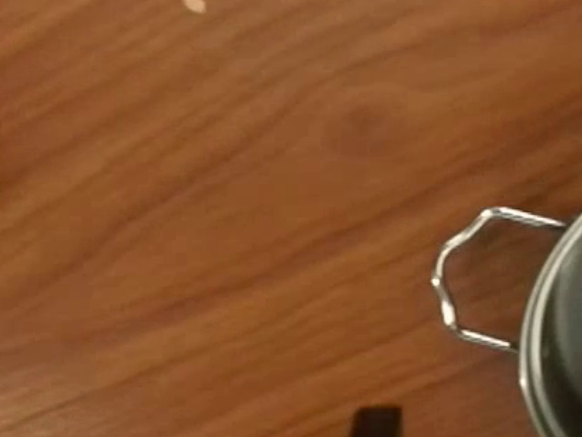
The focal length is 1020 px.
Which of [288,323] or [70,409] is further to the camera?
[70,409]

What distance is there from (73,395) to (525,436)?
132mm

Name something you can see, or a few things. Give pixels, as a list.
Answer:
- wire handles (447, 282)

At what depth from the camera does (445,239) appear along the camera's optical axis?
27.0 cm

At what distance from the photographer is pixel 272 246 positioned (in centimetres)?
28.4

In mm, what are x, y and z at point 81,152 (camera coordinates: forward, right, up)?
(292, -53, 16)

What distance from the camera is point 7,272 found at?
308 mm

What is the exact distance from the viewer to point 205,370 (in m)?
0.300

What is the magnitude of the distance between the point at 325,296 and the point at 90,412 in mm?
82

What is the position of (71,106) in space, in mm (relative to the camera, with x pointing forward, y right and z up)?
(289, -55, 28)

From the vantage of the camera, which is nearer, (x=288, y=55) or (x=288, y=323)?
(x=288, y=55)

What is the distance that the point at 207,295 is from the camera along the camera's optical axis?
0.964 feet

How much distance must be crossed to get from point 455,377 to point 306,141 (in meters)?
0.076

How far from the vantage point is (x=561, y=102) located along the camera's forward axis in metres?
0.252

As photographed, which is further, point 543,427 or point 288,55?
point 288,55

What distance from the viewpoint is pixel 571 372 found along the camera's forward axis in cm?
26.4

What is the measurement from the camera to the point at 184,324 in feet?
0.978

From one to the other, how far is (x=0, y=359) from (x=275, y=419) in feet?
0.266
